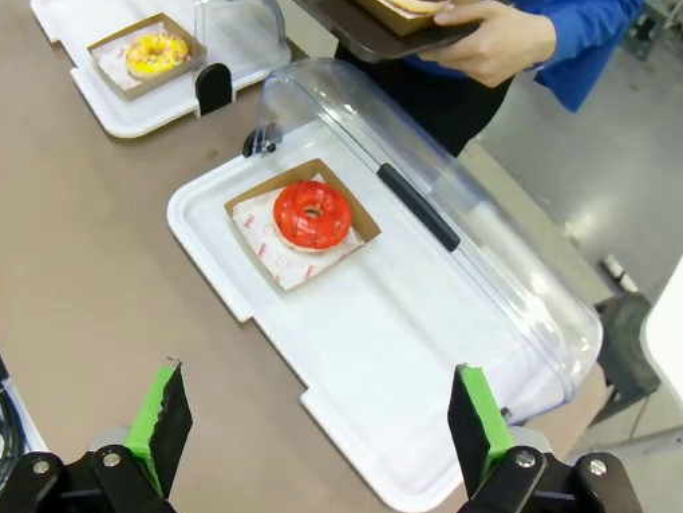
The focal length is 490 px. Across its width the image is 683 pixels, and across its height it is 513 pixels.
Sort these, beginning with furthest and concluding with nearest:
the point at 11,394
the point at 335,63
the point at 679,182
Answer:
the point at 679,182, the point at 11,394, the point at 335,63

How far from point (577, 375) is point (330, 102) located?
0.343 m

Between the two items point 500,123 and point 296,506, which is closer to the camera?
point 296,506

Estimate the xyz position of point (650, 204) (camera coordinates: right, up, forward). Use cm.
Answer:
(159.9, 25.6, 214.4)

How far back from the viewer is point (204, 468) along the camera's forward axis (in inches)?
17.59

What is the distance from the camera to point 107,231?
536 mm

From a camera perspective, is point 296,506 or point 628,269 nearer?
point 296,506

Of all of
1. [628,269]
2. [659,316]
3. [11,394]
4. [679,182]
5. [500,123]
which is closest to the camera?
[11,394]

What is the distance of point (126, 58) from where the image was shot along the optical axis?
2.066 feet

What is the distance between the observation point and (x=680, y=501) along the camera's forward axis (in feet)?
4.674

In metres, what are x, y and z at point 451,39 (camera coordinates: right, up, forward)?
(0.116, 0.221, 0.454)

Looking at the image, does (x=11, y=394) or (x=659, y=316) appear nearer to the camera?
(x=11, y=394)

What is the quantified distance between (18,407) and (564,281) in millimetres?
684

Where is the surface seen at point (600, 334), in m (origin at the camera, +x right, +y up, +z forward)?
(0.253, -0.076, 0.422)

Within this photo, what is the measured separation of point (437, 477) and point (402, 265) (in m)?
0.253

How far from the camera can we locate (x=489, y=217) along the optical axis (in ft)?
1.420

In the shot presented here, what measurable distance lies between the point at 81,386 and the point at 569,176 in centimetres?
216.7

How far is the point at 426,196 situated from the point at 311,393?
0.228 metres

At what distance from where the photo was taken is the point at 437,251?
1.999ft

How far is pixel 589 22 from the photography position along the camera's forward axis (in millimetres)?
489

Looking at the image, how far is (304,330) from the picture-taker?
52.6 centimetres

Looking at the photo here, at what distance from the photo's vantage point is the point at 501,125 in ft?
6.923

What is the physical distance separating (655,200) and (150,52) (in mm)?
2467
